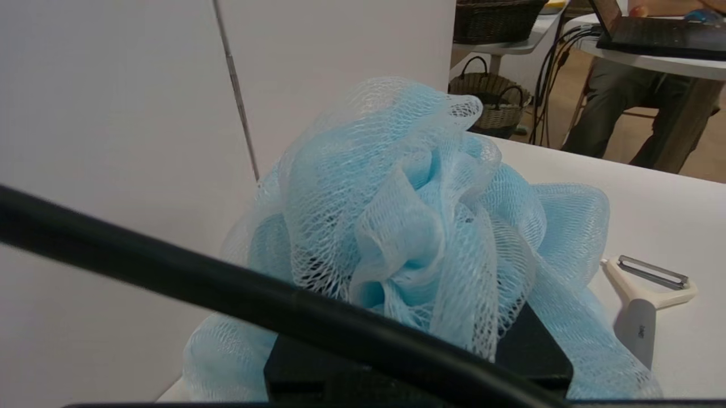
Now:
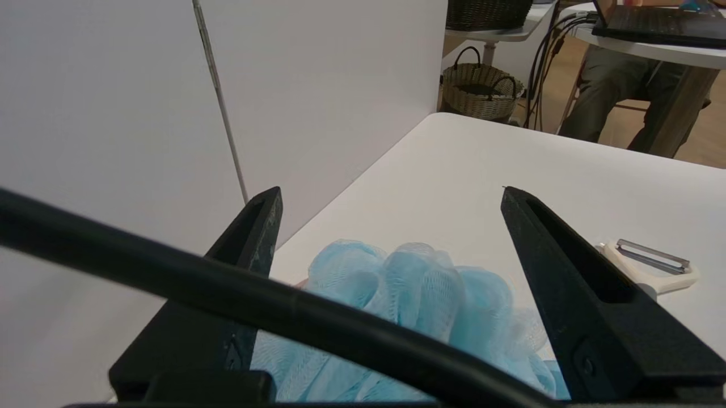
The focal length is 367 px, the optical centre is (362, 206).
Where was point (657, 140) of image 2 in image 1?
[665, 150]
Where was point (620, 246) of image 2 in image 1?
[622, 262]
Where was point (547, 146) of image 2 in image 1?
[551, 163]
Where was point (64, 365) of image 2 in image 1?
[119, 378]
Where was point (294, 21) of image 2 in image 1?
[314, 61]
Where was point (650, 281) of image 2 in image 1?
[649, 297]
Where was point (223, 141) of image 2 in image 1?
[252, 174]
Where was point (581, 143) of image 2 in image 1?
[585, 159]
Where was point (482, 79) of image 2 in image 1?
[490, 88]
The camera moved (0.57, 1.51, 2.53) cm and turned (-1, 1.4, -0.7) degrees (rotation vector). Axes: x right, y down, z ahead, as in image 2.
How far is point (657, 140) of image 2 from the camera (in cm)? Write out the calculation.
In image 1: (665, 150)
Lens distortion: small
Without the rotation = (665, 150) rotated by (1, -1.4, 0.7) degrees = (652, 148)
Disparity in y = 148 - 140 = 8 px, too small to triangulate
Depth ≈ 106.3 cm
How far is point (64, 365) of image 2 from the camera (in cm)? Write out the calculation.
In image 1: (119, 378)
Lens distortion: small
Without the rotation = (119, 378) rotated by (1, -1.4, 0.7) degrees = (106, 370)
Disparity in x = 106 - 64 = 42 px
Pixels from centre = 106 - 362 = -256 px
Depth = (focal length * move right - pixels from centre * move ahead) / disparity = (367 * 0.57 - (-256) * 2.53) / 42 = (209.19 - (-647.68)) / 42 = 856.87 / 42 = 20.4 cm
